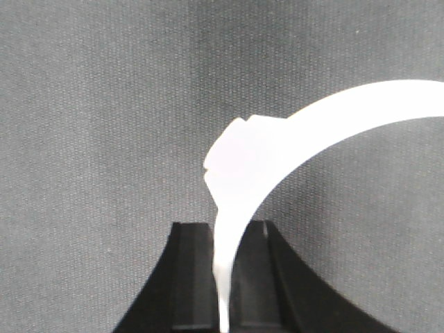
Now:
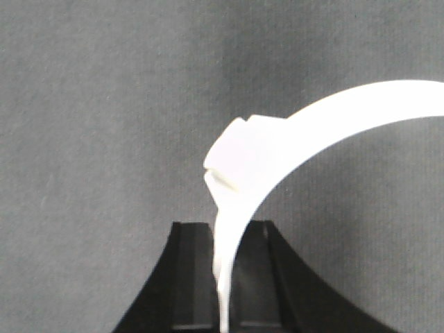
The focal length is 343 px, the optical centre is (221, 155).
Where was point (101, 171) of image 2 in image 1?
[49, 106]
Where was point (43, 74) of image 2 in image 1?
out of view
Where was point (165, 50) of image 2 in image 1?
out of view
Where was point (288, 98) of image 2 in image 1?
[259, 22]
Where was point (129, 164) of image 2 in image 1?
[80, 97]
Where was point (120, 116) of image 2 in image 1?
[66, 42]
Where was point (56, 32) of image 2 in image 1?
out of view
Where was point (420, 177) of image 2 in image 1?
hidden
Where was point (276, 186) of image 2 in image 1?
hidden
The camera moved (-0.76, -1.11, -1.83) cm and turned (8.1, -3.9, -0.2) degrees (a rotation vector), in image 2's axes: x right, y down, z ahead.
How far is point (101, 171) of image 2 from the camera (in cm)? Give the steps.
Same point in image 1: (49, 106)
Lens distortion: small
Corrected for the turn = (49, 106) rotated by (-8.1, 3.9, 0.2) degrees = (79, 155)
Shift in x = 79 − 101 = -22 px
Pixels from centre = 79 − 221 = -142 px
Depth = (focal length × move right − pixels from centre × move ahead) ÷ shift = (343 × (-0.76) − (-142) × (-1.83)) ÷ (-22) = (-260.68 − 259.86) ÷ (-22) = -520.54 ÷ (-22) = 23.7 cm
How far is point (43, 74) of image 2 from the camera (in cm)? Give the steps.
Same point in image 1: out of view, so can't triangulate
Depth ≈ 24.4 cm
